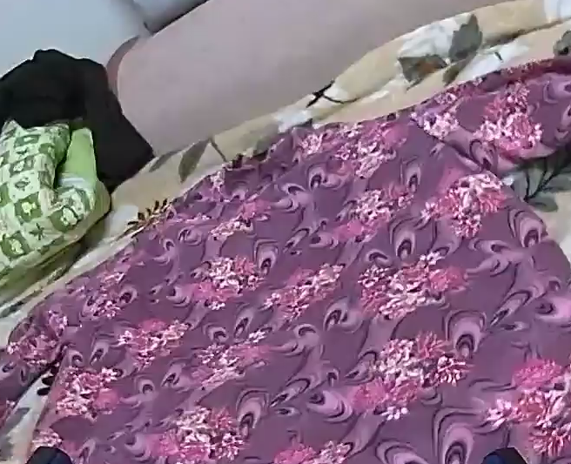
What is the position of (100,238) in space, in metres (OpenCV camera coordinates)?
(-0.244, 0.006, 0.684)

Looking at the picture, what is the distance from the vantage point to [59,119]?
31.38 inches

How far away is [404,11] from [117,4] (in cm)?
55.2

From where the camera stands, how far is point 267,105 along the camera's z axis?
2.454 feet

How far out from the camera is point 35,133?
70.4cm

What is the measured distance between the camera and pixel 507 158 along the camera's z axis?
38.7 cm

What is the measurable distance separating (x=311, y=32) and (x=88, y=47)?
19.42 inches

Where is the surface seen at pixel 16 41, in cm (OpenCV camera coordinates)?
(-55.3, -41.8, 98.0)

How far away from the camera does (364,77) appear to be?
2.222 feet

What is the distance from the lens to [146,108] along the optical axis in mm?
771

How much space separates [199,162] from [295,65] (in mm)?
194

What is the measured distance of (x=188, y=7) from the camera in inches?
32.62

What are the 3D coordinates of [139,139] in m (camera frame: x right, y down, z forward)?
(-0.211, -0.138, 0.762)

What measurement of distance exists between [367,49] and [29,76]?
53.2 centimetres

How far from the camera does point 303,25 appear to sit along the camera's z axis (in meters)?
0.755

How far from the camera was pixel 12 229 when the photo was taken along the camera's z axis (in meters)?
0.647
